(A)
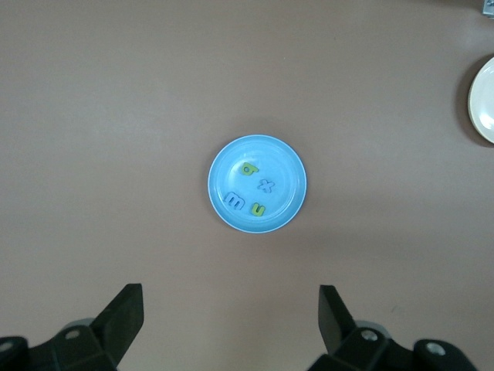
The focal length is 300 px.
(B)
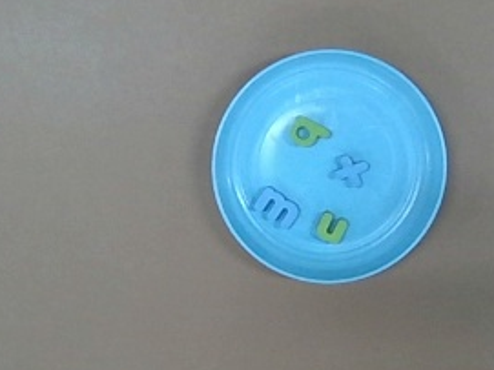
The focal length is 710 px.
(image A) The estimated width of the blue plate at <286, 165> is 7.9 inches.
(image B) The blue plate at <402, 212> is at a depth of 24.4 inches.
